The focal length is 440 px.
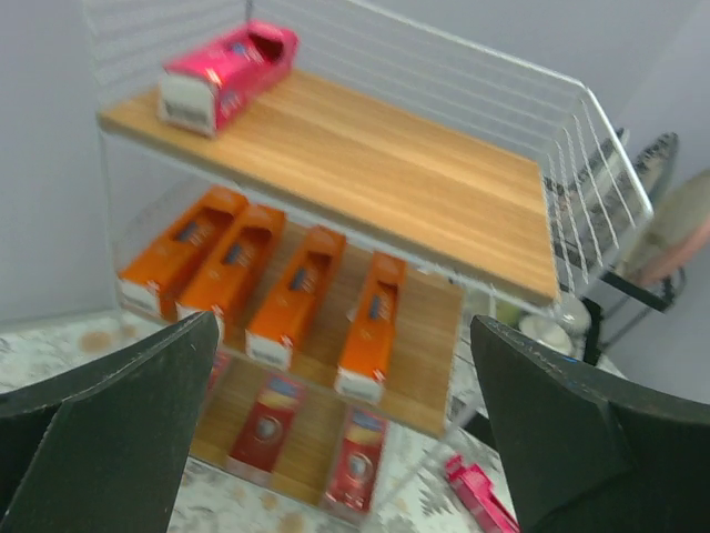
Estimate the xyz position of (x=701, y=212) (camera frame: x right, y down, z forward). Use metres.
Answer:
(0.458, -0.075, 0.554)

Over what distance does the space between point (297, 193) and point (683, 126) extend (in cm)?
79.2

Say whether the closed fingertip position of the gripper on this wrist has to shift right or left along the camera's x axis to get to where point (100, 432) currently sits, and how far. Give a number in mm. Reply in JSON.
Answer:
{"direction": "left", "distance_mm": 45}

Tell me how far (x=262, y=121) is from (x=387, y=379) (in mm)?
229

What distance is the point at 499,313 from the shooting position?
0.75 metres

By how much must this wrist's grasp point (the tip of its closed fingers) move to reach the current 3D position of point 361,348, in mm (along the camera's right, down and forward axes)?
(13, 44, 201)

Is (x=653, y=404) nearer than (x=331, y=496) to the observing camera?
Yes

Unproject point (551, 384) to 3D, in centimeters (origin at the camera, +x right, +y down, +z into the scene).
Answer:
(4.3, 2.4, 9.1)

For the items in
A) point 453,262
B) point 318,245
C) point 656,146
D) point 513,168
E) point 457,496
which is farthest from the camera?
point 656,146

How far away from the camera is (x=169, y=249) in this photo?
37.7 centimetres

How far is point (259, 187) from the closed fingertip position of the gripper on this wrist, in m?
0.13

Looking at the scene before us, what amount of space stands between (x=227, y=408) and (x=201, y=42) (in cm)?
42.6

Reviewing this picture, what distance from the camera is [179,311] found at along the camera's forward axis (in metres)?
0.34

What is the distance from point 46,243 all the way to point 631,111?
0.98 m

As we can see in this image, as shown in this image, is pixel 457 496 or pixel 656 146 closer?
pixel 457 496

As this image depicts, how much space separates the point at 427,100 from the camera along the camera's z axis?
61.8cm

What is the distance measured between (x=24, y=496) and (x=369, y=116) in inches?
13.58

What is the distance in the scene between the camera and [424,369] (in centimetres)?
39.0

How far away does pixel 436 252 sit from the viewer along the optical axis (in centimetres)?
24.9

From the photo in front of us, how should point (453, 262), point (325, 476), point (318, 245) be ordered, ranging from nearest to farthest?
1. point (453, 262)
2. point (318, 245)
3. point (325, 476)

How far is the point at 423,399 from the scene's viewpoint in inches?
14.43

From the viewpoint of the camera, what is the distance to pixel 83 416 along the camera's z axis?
2.96 inches

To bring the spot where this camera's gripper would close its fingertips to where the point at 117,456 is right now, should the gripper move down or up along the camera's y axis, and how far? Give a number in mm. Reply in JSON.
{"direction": "down", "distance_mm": 19}

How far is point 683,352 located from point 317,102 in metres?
0.80

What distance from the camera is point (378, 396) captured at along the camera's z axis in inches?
13.43

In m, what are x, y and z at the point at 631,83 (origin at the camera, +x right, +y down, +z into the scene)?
(0.513, -0.335, 0.772)

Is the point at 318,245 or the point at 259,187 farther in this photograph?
the point at 318,245
